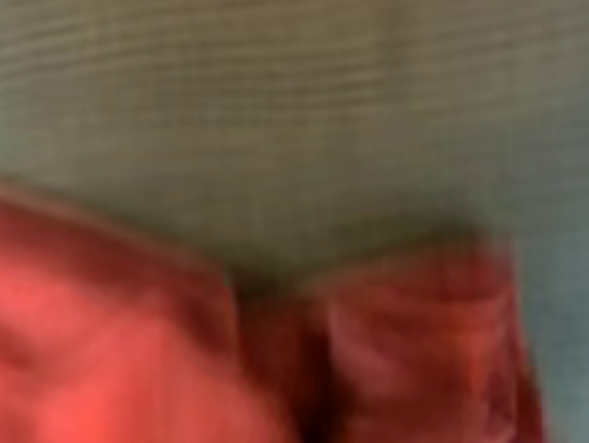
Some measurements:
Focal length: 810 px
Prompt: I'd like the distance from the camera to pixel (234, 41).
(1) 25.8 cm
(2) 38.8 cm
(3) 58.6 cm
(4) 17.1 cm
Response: (4)

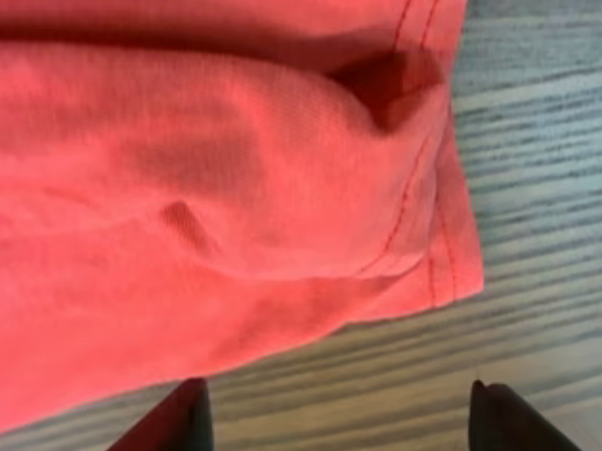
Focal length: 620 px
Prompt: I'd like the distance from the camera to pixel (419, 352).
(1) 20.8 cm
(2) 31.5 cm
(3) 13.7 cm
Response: (1)

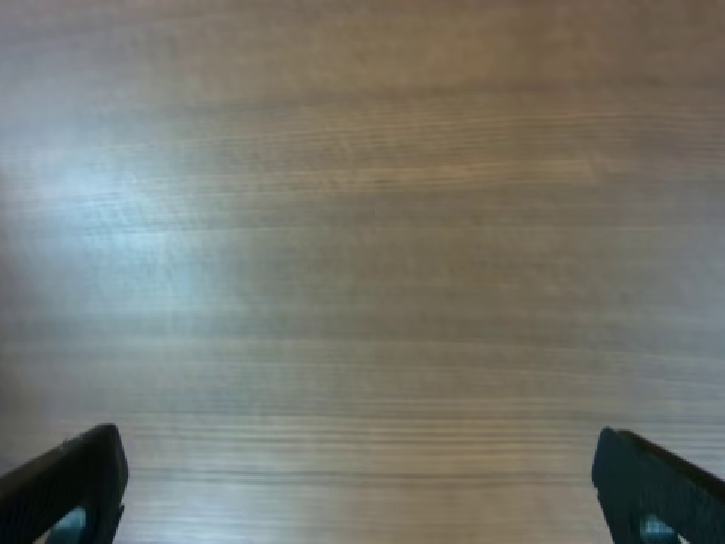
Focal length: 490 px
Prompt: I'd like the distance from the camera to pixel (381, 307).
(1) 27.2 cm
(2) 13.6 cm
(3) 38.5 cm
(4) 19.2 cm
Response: (1)

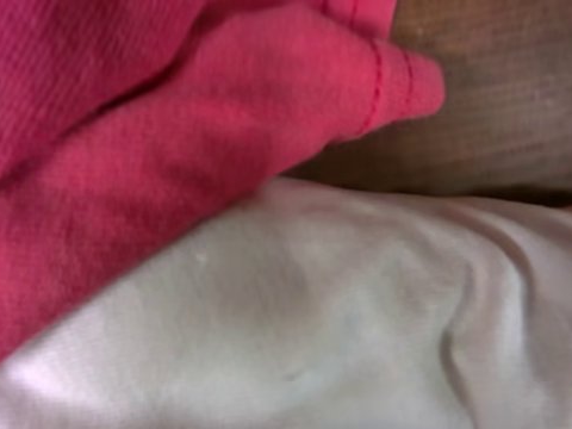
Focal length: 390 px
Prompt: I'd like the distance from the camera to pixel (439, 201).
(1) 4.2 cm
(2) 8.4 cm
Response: (2)

